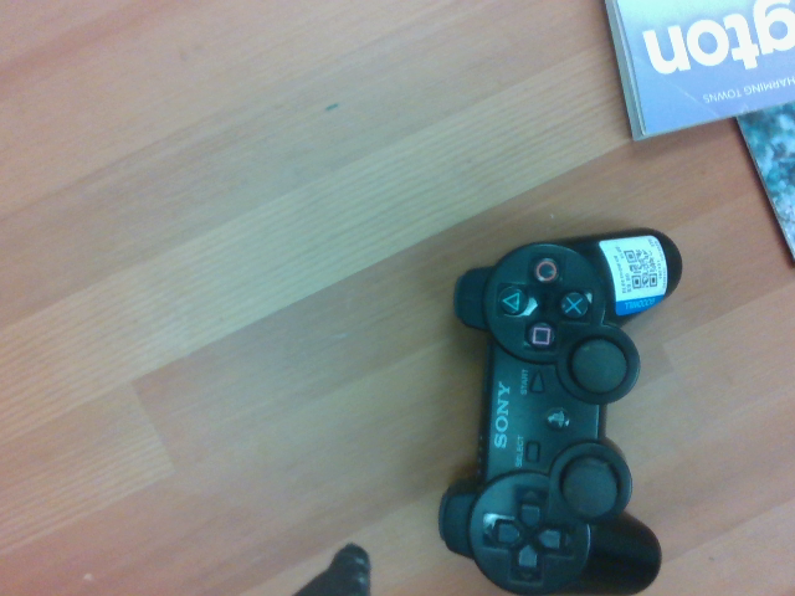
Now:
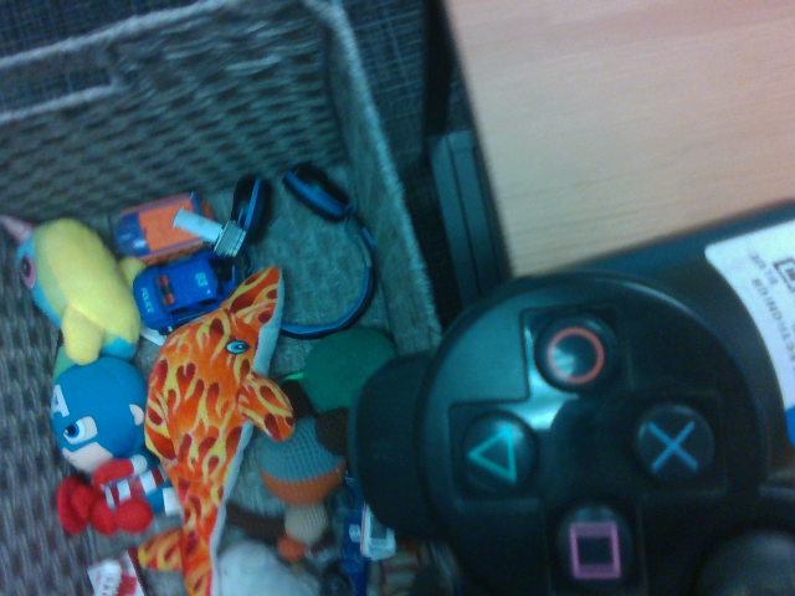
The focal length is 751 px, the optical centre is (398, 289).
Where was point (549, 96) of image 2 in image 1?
out of view
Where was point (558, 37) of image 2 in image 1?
out of view
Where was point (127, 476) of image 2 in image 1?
out of view
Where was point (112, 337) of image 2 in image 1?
out of view
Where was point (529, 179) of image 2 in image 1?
out of view
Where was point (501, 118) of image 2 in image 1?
out of view
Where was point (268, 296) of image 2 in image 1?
out of view
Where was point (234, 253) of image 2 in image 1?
out of view
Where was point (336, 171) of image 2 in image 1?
out of view
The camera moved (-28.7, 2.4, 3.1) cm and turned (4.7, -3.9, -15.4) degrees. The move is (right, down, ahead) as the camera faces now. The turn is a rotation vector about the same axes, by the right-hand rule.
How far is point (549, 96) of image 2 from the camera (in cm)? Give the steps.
Same point in image 1: out of view, so can't triangulate
Depth ≈ 30.0 cm
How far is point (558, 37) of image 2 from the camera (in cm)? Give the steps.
Same point in image 1: out of view, so can't triangulate
Depth ≈ 30.2 cm
